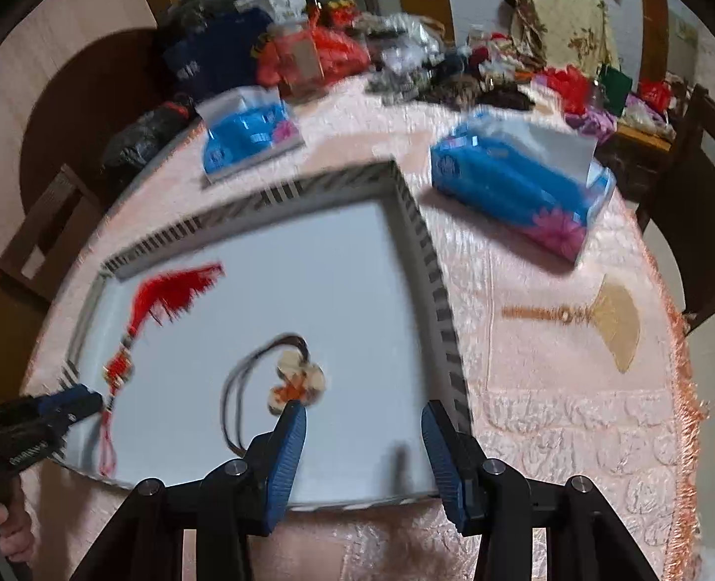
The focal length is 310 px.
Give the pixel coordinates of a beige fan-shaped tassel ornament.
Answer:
(604,321)

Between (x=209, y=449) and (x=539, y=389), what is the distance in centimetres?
19.8

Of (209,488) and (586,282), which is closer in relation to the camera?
(209,488)

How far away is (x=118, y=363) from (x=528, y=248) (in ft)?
1.137

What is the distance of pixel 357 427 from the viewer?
147 mm

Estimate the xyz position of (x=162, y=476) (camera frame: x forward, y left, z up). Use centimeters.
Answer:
(14.6, 13.4, -12.0)

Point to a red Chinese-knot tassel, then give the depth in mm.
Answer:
(157,301), 242 mm

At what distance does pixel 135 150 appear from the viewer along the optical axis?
62.0 cm

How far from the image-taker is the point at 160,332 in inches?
8.63

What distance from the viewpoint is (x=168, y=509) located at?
5.4 cm

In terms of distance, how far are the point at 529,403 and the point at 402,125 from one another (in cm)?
34.1

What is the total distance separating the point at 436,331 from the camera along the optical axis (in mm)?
155

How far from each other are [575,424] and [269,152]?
40.2 centimetres

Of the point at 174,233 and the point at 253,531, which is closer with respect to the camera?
the point at 253,531

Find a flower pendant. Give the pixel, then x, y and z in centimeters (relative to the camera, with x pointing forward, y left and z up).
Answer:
(297, 375), at (16.7, 3.5, -4.8)

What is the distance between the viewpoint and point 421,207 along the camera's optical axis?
240 millimetres

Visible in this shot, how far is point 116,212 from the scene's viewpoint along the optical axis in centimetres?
44.0

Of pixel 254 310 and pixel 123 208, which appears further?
pixel 123 208

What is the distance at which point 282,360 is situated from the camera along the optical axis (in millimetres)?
179

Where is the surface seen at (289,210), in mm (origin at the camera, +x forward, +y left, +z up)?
(256, 59, 71)
